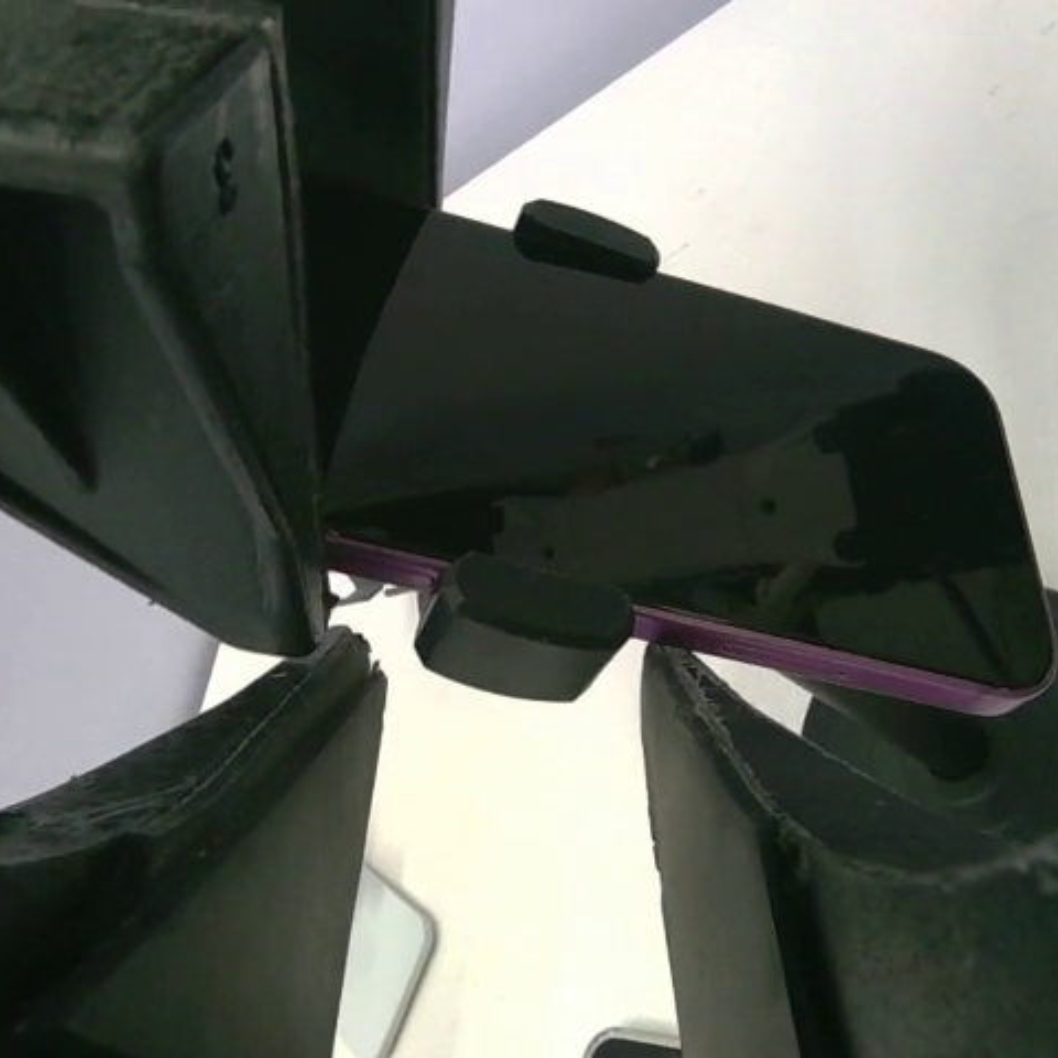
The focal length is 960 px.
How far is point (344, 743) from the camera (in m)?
0.12
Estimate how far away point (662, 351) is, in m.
0.15
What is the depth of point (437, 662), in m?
0.13
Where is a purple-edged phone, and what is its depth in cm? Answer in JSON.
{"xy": [662, 439], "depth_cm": 13.9}
